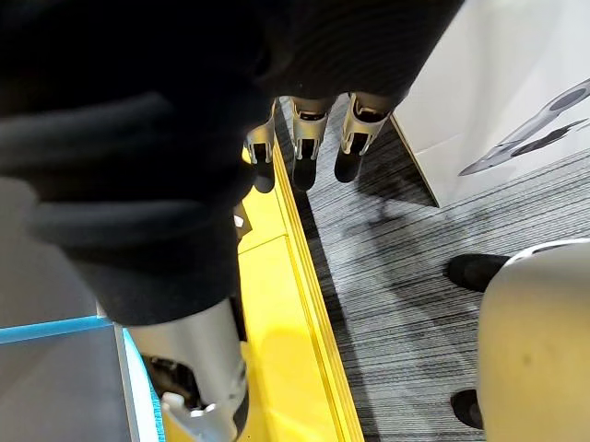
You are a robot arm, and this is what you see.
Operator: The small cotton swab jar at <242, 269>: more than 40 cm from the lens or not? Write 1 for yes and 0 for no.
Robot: The camera can't see the small cotton swab jar from here.
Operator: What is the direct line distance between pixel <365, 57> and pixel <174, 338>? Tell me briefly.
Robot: approx 8.1 cm
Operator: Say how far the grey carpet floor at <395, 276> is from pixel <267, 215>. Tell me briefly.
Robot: ~29.9 cm
